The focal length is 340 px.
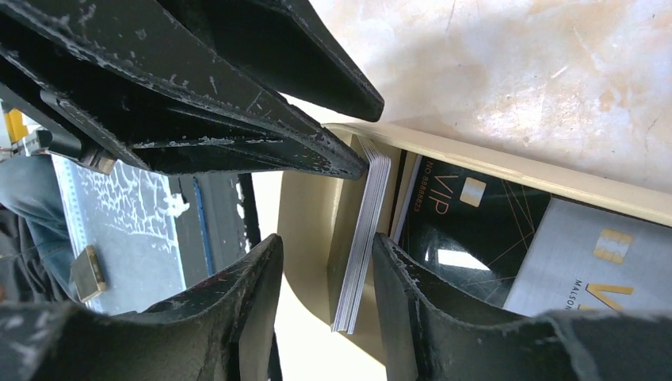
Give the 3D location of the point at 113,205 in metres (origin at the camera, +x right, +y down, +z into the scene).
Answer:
(-0.302, 0.016, 0.460)

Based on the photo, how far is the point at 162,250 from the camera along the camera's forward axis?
0.38 metres

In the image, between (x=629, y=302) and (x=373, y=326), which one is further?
(x=373, y=326)

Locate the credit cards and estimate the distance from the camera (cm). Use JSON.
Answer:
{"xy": [360, 238], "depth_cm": 14.2}

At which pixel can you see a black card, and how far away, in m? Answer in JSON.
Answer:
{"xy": [475, 218], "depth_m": 0.145}

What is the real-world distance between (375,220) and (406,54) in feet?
0.28

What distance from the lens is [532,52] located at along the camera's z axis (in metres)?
0.13

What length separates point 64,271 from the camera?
838 mm

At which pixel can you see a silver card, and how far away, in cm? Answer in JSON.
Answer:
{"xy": [590, 262], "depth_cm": 12.3}

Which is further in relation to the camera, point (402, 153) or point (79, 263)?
point (79, 263)

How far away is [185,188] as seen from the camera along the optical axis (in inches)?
12.65

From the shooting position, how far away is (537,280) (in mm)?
134

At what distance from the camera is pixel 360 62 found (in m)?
0.18

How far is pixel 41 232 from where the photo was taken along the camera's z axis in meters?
0.84

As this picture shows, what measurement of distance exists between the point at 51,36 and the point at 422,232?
0.474 feet

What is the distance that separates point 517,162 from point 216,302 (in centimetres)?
10.6

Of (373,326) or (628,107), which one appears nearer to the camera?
(628,107)

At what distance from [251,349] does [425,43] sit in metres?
0.14

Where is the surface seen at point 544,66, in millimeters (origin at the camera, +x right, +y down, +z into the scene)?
(80, -49, 131)

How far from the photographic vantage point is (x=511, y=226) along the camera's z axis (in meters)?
0.14
